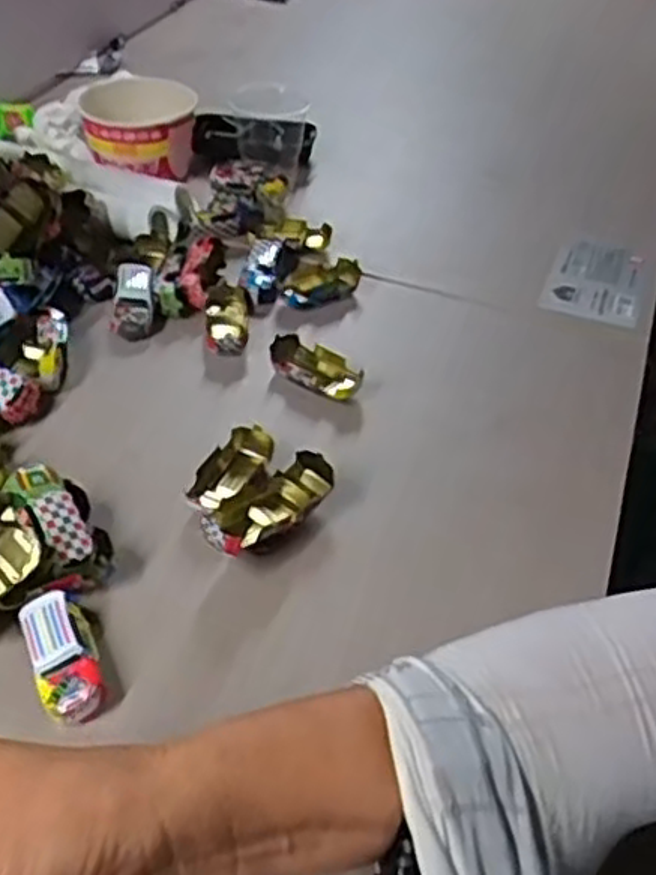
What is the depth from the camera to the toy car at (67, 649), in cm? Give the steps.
Opposite edges: (49, 591), (83, 722)
True size parallel to the image plane ≈ 6.2 cm
Size in the image = √((83 − 49)² + (722 − 591)²) = 135 px
Focal length ≈ 920 px
Distance from the camera = focal length × true size ÷ size in the image = 920 × 6.2 ÷ 135 = 42.3 cm
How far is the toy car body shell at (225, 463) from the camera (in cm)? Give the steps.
Opposite edges: (267, 432), (198, 509)
True size parallel to the image plane ≈ 5.9 cm
Size in the image = √((267 − 198)² + (509 − 432)²) = 103 px
Distance from the camera = focal length × true size ÷ size in the image = 920 × 5.9 ÷ 103 = 52.7 cm
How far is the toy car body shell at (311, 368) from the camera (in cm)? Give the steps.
Opposite edges: (269, 346), (359, 388)
True size parallel to the image plane ≈ 6.4 cm
Size in the image = √((359 − 269)² + (388 − 346)²) = 99 px
Distance from the camera = focal length × true size ÷ size in the image = 920 × 6.4 ÷ 99 = 59.5 cm
